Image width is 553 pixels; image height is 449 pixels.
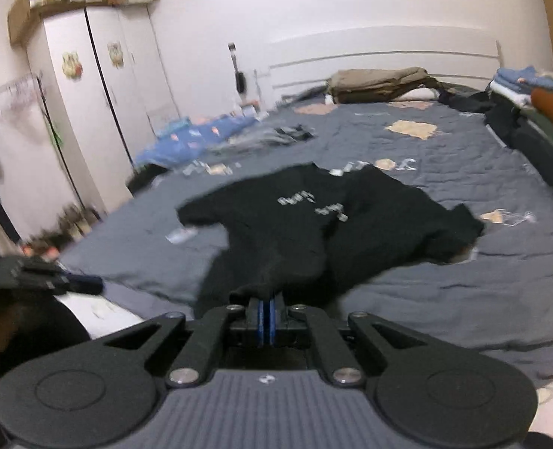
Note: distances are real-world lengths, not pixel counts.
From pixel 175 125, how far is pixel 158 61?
144.6 cm

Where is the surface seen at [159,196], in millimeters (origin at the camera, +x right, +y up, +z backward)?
(-373, 92, -837)

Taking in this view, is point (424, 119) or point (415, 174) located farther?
point (424, 119)

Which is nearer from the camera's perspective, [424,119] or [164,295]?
[164,295]

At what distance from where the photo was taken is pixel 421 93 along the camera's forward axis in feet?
4.38

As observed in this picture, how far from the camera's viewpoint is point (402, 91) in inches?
54.46

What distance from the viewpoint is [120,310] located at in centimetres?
43.3

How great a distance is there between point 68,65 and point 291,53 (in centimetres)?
170.3

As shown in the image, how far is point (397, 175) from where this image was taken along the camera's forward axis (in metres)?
0.64

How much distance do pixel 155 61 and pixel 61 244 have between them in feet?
6.13

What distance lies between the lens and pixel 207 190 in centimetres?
79.3

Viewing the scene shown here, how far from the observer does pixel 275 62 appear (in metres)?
1.87

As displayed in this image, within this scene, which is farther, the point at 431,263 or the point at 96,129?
the point at 96,129

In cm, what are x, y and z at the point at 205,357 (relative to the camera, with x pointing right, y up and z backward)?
(-1.7, -3.3, -6.3)

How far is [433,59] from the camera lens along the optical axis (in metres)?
1.39

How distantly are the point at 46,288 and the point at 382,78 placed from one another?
1.71 metres

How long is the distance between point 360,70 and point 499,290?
158.3 centimetres

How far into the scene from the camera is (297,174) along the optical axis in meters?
0.70

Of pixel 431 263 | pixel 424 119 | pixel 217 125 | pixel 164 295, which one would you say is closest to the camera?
pixel 431 263

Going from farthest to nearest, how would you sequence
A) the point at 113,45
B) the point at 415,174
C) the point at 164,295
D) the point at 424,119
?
the point at 113,45 > the point at 424,119 > the point at 415,174 > the point at 164,295

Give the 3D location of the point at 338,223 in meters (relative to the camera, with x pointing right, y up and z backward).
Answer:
(0.113, 0.002, -0.507)

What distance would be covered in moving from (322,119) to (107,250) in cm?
109.2

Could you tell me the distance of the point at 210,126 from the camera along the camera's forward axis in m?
1.42
